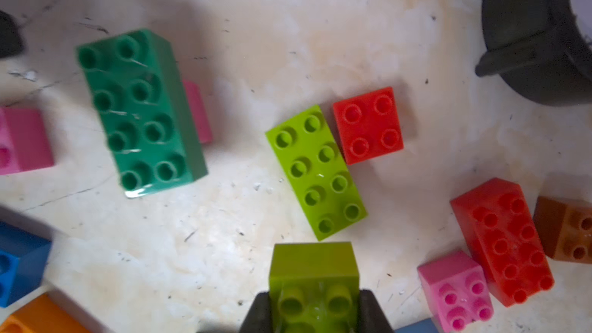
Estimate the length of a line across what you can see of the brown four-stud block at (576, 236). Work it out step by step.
True size ~ 3.3 cm
Opposite edges: (574, 262), (580, 200)
Size in the image = sqrt((580 - 574)**2 + (262 - 200)**2) = 62 px
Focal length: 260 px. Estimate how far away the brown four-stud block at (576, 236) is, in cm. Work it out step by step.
Depth = focal length * true size / size in the image = 260 * 3.3 / 62 = 13.8 cm
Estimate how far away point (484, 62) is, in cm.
14.4
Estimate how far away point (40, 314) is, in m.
0.154
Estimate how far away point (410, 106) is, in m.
0.152
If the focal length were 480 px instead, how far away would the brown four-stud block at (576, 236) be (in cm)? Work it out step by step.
Depth = focal length * true size / size in the image = 480 * 3.3 / 62 = 25.5 cm
